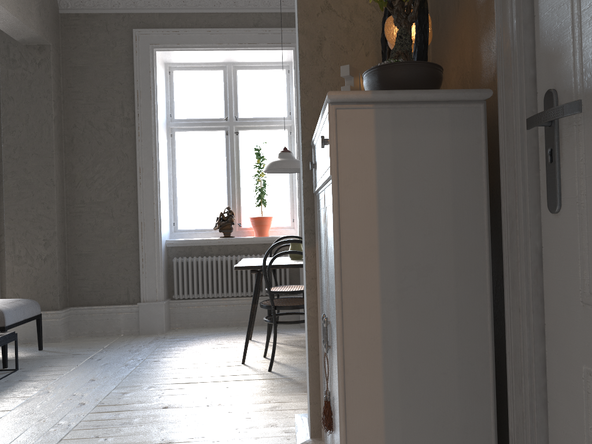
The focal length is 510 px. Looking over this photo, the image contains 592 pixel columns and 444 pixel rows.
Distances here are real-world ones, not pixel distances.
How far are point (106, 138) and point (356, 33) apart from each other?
3.92 meters

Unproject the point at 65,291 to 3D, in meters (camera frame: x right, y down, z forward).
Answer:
(-2.42, 0.67, 4.90)

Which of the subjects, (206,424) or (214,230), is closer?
(206,424)

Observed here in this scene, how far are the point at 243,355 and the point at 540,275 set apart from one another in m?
3.08

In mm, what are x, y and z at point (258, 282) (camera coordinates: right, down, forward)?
(-454, 457, 3877)

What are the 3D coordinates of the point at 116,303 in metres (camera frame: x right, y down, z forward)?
(-1.96, 0.79, 4.99)

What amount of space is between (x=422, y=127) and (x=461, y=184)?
0.15m

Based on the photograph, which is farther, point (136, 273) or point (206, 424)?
point (136, 273)

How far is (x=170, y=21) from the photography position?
5042 millimetres

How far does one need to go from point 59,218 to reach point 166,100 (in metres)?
1.61

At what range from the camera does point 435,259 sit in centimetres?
110

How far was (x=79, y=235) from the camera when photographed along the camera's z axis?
16.3ft

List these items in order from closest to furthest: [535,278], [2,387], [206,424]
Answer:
[535,278], [206,424], [2,387]

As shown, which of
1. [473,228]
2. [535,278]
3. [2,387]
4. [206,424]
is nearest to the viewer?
[535,278]

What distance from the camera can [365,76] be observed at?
122cm

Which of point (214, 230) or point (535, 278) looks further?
point (214, 230)

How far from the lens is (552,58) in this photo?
94 cm

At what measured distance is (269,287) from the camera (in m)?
3.59

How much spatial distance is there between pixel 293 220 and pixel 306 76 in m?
3.79

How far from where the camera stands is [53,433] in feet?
8.46

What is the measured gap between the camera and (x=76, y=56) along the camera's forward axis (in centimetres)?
498

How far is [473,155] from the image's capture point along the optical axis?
1.11 metres

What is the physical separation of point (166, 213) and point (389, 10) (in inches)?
173
